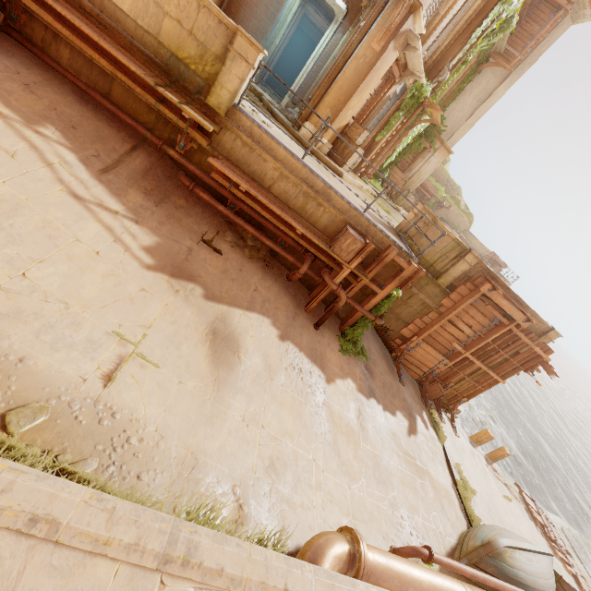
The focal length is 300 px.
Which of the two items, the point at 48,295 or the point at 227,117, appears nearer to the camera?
the point at 48,295

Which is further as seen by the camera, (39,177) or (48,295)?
(39,177)

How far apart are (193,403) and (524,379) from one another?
66687mm

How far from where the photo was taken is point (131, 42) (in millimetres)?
5848

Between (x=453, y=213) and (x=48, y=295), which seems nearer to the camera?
(x=48, y=295)

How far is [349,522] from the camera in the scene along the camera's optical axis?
555cm

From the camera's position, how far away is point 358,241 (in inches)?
282

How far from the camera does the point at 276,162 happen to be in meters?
6.91

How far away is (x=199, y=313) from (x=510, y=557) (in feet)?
29.3

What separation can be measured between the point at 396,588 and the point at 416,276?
661 centimetres

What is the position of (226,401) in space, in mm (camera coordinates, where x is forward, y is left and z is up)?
(5059, 1178, -1810)

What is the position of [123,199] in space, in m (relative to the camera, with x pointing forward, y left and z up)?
(5.80, 3.38, 1.88)

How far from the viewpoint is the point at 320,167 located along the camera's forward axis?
28.9 feet

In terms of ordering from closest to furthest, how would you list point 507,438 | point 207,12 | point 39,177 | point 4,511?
point 4,511 < point 39,177 < point 207,12 < point 507,438

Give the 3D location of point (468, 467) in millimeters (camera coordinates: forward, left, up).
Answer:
(11430, -6697, -6661)

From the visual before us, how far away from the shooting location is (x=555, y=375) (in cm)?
1171

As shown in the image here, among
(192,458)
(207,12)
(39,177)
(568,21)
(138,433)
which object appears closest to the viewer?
(138,433)

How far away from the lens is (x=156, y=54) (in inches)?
237

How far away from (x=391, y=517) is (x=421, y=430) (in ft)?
12.9

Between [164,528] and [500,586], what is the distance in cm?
716

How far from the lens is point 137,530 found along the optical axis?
2297mm

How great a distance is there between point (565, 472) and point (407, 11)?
43.4 m

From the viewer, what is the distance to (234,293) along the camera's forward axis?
6.73 meters
